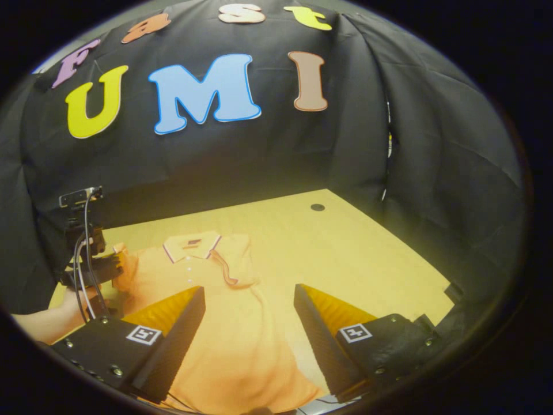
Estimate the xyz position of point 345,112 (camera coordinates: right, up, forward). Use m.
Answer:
(0.291, 0.426, 0.615)

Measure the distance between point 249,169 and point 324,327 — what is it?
23.94 inches

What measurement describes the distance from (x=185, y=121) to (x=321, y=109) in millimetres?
478

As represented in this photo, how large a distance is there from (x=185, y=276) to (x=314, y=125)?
2.255 ft

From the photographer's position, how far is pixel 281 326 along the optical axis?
263 millimetres

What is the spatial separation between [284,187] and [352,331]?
68.2cm

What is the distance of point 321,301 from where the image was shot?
11.2 centimetres

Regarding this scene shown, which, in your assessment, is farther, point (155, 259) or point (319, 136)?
point (319, 136)

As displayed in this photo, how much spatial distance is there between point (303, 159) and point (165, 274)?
24.92 inches

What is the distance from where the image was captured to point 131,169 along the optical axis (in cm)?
46.8

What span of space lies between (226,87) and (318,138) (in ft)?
1.298

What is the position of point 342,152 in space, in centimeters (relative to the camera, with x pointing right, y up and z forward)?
(28.1, 25.7, 70.7)

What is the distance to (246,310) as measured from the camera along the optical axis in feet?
0.959

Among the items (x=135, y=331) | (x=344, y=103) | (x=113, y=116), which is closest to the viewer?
(x=135, y=331)

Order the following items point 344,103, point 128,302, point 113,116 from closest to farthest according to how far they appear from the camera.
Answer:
point 128,302 < point 113,116 < point 344,103

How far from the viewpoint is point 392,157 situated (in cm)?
67.2

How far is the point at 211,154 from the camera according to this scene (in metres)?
0.554

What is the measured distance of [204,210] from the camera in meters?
0.654

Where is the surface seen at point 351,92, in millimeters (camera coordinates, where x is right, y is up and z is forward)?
(328, 522, 565)

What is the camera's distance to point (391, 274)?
359mm

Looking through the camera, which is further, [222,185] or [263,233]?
[222,185]

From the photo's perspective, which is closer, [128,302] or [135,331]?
[135,331]

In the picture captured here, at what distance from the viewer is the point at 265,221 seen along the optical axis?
1.934 ft
